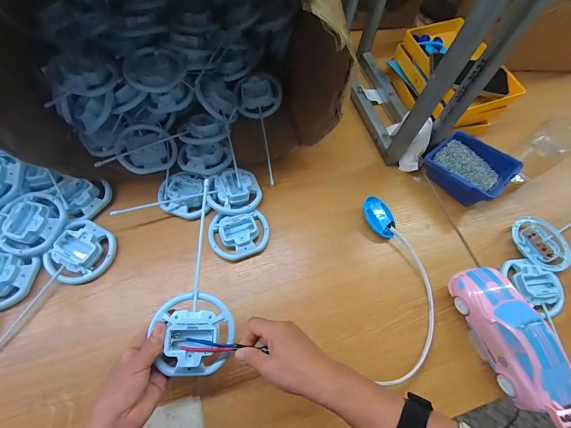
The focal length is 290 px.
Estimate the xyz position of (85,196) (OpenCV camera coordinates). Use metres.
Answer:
(-0.356, -0.031, 0.519)

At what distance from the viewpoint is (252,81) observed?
593 mm

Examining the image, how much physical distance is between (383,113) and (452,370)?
0.521 metres

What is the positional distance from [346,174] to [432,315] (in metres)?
0.298

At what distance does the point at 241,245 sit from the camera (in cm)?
49.4

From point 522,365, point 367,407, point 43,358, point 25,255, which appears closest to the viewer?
point 367,407

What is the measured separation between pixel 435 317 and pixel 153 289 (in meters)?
0.456

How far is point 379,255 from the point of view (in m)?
0.525

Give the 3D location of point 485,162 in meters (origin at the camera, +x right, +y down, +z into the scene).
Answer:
(0.386, -0.100, 0.564)

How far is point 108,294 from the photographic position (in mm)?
464

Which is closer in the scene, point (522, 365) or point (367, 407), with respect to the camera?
point (367, 407)

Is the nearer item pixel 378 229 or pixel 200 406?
pixel 200 406

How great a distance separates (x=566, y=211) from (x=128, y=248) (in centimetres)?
81.3

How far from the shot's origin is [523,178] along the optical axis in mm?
591

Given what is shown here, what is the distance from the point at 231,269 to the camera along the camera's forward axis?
49.8 cm

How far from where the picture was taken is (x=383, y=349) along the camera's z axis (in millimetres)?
447

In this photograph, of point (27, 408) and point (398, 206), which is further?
point (398, 206)

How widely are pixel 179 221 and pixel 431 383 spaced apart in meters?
0.484

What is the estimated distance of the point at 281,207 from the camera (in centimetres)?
55.8

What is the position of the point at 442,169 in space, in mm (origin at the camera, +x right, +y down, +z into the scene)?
(288, -81, 536)

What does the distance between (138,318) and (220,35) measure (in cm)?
54.7

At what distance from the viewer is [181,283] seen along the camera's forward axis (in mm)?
484

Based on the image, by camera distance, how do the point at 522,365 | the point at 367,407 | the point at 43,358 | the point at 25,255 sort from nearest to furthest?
the point at 367,407 → the point at 522,365 → the point at 43,358 → the point at 25,255
